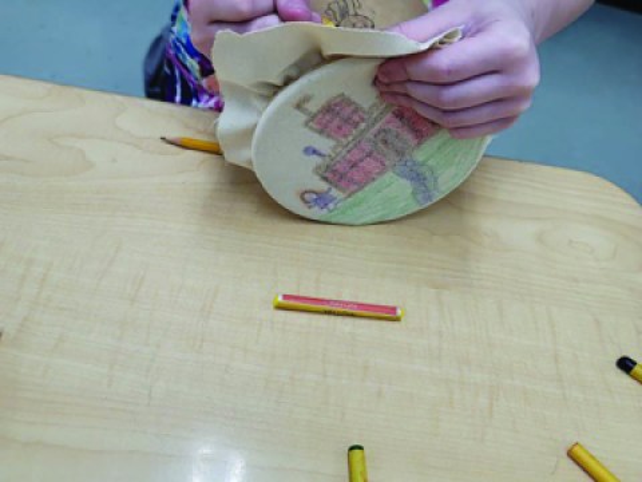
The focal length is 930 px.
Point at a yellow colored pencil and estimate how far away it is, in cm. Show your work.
Position in the image: (337, 307)
Opposite edges: (274, 300), (403, 315)
Size in pixels = sqrt((403 - 274)**2 + (315 - 300)**2) = 130 px
Actual size ~ 8.3 cm
Distance from the camera = focal length * actual size / size in pixels = 930 * 8.3 / 130 = 59.4 cm
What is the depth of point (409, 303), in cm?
61.2
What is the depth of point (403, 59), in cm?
56.0
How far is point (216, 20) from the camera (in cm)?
57.9
